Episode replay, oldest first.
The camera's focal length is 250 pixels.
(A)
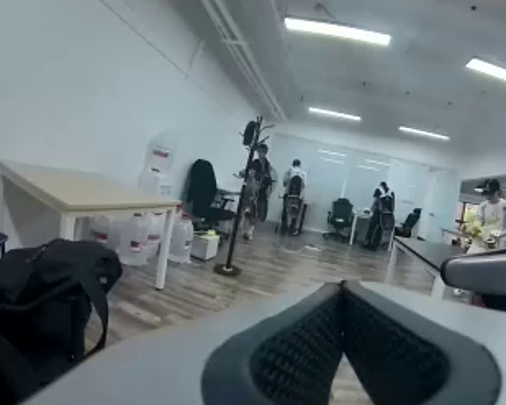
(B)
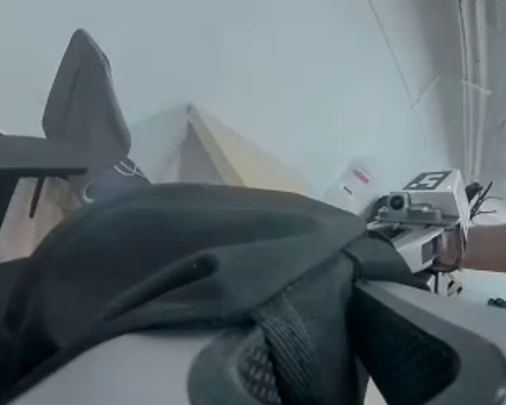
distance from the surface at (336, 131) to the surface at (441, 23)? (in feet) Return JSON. {"result_ft": 5.7}
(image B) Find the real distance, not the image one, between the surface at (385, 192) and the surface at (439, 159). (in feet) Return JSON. {"result_ft": 5.2}
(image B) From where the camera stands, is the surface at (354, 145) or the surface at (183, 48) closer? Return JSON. {"result": "surface at (183, 48)"}
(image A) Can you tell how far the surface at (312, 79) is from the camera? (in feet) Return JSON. {"result_ft": 16.9}
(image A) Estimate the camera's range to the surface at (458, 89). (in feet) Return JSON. {"result_ft": 10.8}
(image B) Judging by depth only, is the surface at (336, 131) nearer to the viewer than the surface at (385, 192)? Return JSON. {"result": true}
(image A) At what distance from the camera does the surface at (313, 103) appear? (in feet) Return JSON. {"result_ft": 18.7}
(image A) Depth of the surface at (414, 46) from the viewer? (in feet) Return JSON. {"result_ft": 9.0}
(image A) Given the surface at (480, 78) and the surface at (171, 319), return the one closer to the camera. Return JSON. {"result": "surface at (171, 319)"}
